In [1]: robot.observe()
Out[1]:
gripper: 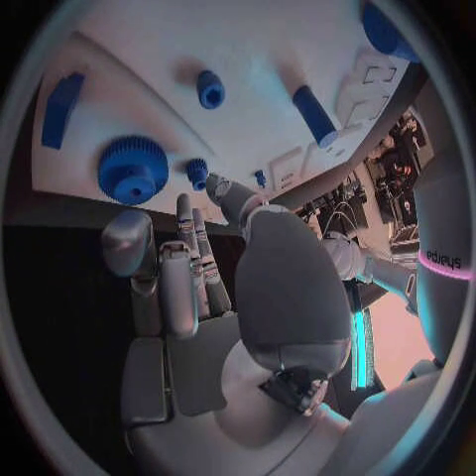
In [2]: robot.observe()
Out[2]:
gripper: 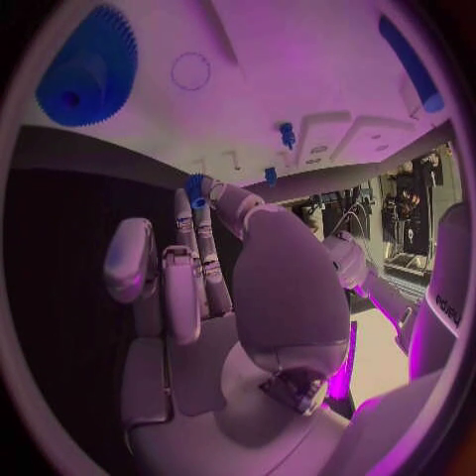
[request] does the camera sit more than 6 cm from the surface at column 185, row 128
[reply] Yes
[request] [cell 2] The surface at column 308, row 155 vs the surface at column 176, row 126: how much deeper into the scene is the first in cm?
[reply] ~8.0 cm
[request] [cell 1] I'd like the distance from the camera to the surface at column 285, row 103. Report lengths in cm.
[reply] ~8.5 cm
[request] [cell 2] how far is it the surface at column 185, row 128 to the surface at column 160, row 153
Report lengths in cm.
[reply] ~4.2 cm
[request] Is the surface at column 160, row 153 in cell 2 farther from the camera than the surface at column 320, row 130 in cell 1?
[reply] Yes
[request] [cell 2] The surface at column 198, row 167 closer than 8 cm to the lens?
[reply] No
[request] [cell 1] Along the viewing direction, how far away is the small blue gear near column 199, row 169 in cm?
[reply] ~12.3 cm
